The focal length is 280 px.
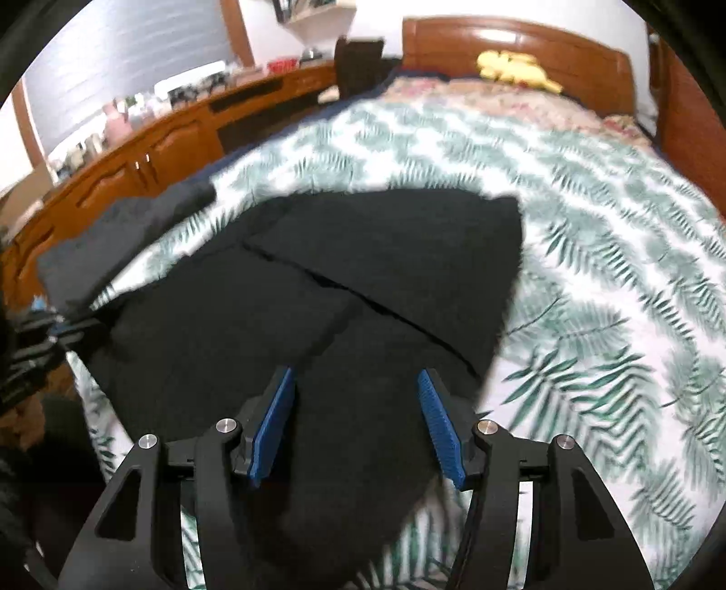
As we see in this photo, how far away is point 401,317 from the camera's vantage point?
143mm

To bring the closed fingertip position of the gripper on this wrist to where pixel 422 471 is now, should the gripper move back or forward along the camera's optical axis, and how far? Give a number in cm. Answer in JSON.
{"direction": "back", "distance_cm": 2.8}

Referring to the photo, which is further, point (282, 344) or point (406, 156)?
point (406, 156)

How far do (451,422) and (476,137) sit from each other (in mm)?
645

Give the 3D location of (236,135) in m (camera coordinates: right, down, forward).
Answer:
(-0.597, -0.828, 1.128)

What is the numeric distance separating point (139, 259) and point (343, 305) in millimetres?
396

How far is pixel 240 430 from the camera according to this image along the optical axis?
0.240 ft

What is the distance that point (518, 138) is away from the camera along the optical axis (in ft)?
1.67

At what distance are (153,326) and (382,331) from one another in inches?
5.82

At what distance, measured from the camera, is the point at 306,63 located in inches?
59.49

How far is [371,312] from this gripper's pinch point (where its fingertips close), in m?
0.04

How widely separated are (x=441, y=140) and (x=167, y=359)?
60.6 cm

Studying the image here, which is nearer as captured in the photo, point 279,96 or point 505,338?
point 505,338

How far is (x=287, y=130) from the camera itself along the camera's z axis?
775 mm

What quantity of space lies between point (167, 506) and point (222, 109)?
1.47 metres

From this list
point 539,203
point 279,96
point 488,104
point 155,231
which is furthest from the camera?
point 279,96

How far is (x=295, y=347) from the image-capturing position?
135 millimetres

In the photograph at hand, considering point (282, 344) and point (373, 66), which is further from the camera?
point (373, 66)

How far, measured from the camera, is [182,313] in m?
0.15

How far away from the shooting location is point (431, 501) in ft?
0.39

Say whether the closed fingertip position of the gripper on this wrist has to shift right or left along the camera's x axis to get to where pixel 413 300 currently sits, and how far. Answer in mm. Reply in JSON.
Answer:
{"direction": "right", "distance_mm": 30}

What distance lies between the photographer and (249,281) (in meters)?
0.17

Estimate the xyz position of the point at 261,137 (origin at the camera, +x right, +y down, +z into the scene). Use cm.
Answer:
(-50.8, -88.0, 126.0)

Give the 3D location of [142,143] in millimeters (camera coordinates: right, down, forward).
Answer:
(-848, -626, 736)

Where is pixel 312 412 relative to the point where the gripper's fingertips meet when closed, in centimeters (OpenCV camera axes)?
(-2.0, 1.2, -1.6)

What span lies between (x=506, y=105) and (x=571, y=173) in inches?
32.55

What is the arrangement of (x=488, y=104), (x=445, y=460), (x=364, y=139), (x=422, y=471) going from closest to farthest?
(x=445, y=460)
(x=422, y=471)
(x=364, y=139)
(x=488, y=104)
